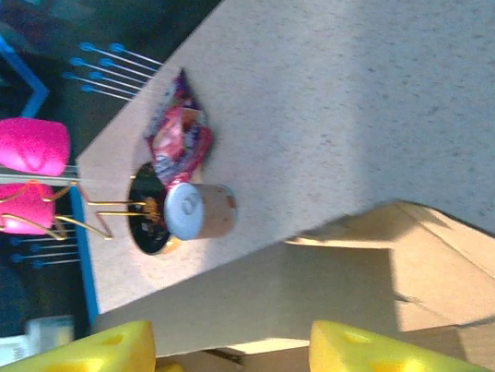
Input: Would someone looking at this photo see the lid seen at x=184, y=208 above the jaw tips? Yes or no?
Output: yes
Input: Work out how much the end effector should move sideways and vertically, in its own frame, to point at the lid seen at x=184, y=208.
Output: left by 2.2 inches and down by 5.4 inches
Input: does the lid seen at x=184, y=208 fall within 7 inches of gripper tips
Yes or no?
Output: no
